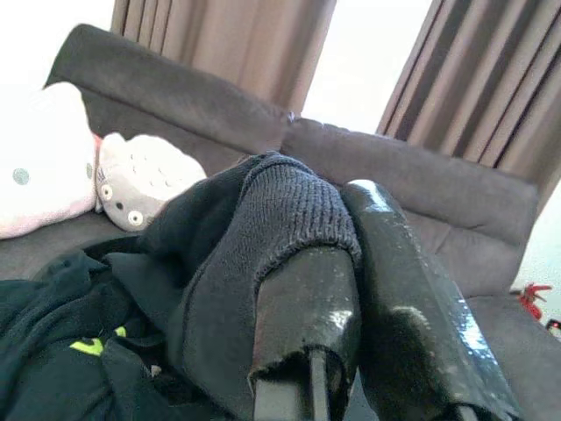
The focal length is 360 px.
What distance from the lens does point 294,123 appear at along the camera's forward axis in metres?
1.189

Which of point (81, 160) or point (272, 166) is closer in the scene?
point (272, 166)

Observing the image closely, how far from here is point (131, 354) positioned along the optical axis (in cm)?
19.3

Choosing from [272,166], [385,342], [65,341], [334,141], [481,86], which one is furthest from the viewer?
[481,86]

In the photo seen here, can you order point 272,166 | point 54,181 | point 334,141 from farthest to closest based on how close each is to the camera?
1. point 334,141
2. point 54,181
3. point 272,166

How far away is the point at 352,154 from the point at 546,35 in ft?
3.029

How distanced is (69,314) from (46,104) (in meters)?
0.819

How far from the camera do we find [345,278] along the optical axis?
58 mm

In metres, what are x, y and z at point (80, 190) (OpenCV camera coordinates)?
(-0.492, -0.044, 0.862)

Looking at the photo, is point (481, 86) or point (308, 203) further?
point (481, 86)

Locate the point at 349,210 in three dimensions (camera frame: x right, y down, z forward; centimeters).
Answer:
(1.5, 0.1, 8.2)

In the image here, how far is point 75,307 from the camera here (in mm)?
214

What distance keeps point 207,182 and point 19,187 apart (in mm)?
766

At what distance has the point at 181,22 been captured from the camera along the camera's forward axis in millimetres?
1357

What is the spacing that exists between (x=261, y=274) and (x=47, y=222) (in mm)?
921

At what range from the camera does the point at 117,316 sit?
0.218m

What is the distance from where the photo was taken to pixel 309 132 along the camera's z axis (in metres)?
1.159

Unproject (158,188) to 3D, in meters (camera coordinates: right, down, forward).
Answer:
(-0.312, -0.051, 0.895)

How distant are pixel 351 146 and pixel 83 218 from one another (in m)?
0.790

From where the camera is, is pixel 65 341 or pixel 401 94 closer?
pixel 65 341

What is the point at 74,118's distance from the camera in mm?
885

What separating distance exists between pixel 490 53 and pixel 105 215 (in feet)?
4.831

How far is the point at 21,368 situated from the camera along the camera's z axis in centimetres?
19.3
